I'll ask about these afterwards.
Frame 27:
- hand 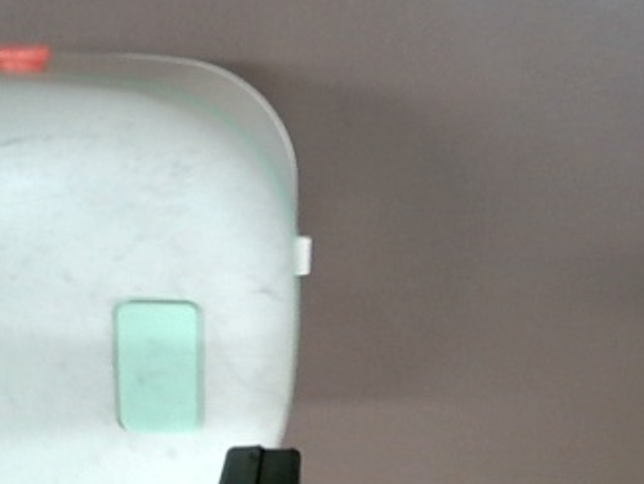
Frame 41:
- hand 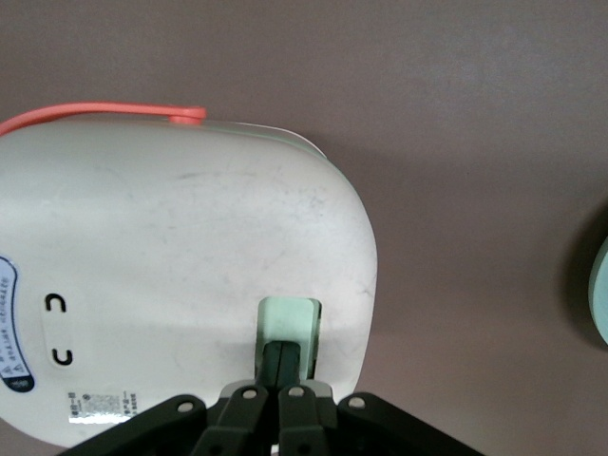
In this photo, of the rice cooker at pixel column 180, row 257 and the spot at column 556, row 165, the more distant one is the spot at column 556, row 165.
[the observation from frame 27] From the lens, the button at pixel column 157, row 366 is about 23.6 cm away.
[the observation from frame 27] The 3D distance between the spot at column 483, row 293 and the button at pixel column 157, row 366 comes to 23.7 cm.
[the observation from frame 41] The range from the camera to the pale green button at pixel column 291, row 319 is 15.5 cm.
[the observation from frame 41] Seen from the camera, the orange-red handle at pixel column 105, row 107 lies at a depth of 19.8 cm.
